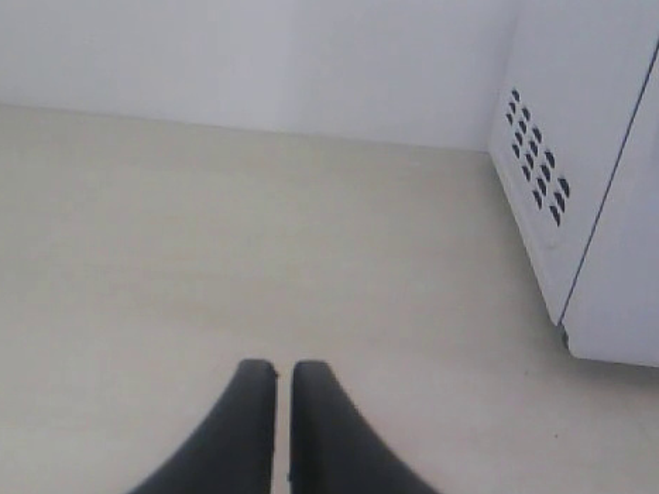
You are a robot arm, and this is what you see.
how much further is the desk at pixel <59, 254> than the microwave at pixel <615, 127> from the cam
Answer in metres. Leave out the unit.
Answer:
0.116
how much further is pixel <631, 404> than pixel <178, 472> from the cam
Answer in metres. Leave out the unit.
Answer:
0.324
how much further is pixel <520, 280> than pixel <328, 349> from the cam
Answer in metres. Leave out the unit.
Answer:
0.084
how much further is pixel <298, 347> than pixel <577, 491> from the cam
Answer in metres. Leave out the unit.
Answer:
0.070
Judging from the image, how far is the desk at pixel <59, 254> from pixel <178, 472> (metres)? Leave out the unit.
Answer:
0.432
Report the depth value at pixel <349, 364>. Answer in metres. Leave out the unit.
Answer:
0.409
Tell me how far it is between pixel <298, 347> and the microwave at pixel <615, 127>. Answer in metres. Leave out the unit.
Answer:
0.210
